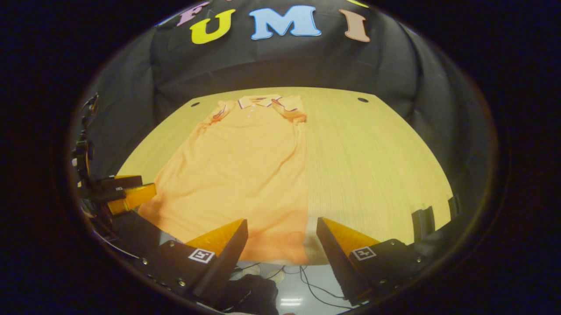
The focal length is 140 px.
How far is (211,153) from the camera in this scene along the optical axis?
298mm

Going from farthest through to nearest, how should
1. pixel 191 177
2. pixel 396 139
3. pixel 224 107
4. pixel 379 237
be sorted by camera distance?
pixel 224 107 → pixel 396 139 → pixel 191 177 → pixel 379 237

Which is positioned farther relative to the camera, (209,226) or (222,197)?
(222,197)

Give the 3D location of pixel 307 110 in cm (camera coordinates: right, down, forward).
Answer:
(8.4, -18.6, 42.7)

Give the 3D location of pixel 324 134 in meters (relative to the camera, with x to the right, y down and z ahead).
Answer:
(0.107, -0.074, 0.330)

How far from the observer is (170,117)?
0.522m

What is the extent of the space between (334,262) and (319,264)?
0.090 m

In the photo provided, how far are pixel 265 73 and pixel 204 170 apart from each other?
0.637m

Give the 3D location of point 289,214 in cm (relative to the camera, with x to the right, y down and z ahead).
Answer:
(1.2, 9.1, 19.7)

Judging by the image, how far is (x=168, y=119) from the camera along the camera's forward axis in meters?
0.518

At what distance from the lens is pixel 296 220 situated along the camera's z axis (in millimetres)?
189

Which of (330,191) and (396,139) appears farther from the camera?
(396,139)

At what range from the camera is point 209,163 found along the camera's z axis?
0.276 m

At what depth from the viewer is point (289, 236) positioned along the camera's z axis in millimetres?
172

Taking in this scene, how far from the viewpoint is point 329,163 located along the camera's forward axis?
10.37 inches

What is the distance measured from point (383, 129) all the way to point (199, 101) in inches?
34.56

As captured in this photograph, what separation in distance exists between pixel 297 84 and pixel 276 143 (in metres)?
0.529

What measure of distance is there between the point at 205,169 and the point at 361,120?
0.463 m

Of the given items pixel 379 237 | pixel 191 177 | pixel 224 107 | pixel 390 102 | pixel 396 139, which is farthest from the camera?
pixel 390 102

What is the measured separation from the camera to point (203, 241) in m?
0.085

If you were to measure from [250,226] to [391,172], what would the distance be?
29.9 centimetres

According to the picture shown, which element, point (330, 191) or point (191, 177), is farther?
point (191, 177)

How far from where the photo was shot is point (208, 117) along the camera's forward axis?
1.318 feet
